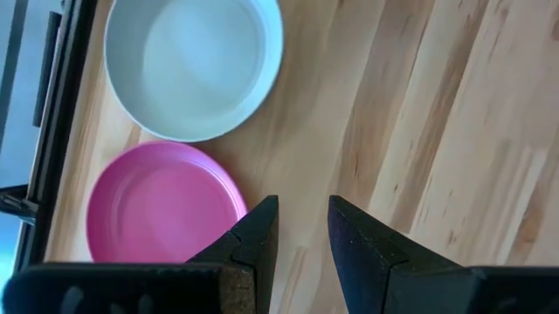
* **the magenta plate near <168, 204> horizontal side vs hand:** left
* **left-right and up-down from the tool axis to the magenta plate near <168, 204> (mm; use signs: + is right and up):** [-140, -103]
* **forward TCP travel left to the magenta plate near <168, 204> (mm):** 188
